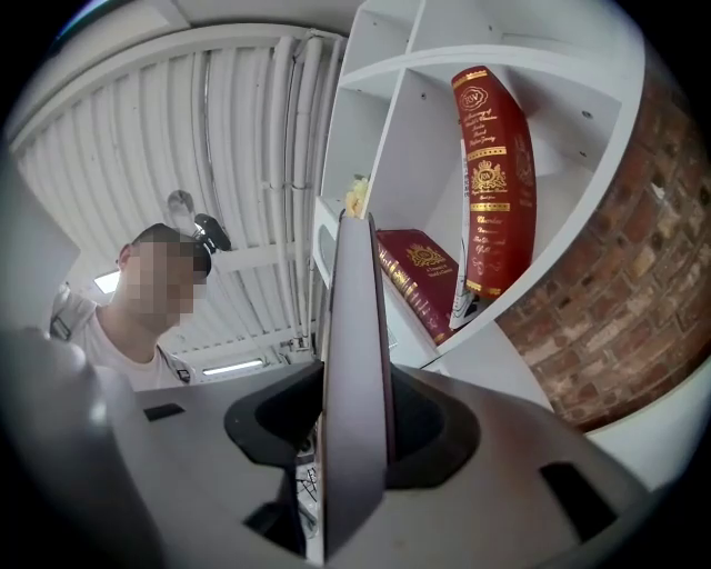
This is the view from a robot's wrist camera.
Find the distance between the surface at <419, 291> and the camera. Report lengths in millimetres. 282 mm
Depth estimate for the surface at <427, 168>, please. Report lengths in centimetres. 32.9 cm
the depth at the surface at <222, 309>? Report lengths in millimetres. 2085 mm
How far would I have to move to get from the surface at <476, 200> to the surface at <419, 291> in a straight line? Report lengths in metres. 0.168 m
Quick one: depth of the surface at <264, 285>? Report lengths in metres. 2.150 m
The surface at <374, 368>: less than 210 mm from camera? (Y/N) Y
